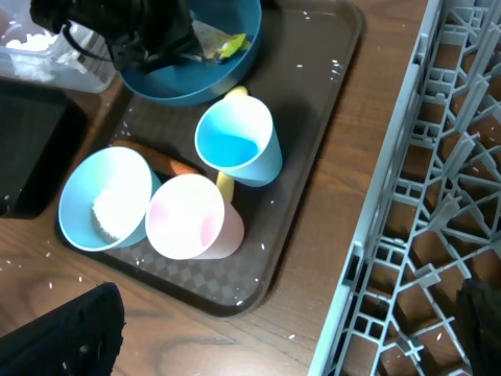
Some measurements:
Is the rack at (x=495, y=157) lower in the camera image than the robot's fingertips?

No.

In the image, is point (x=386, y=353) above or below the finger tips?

Point (x=386, y=353) appears below the finger tips in the image.

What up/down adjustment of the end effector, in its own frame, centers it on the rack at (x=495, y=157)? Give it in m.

You'd move 0.04 m down.

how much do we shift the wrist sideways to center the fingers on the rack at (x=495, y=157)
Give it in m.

I'd say 0.21 m to the right.

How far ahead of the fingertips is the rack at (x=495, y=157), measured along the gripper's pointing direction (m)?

Roughly 0.24 m.

